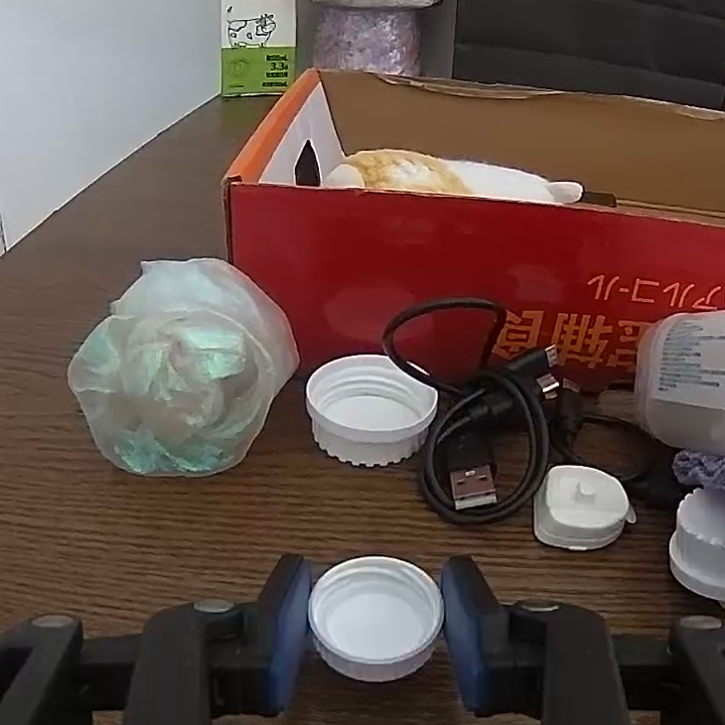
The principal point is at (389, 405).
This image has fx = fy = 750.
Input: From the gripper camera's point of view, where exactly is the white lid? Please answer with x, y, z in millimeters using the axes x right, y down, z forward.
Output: -2, 5, 230
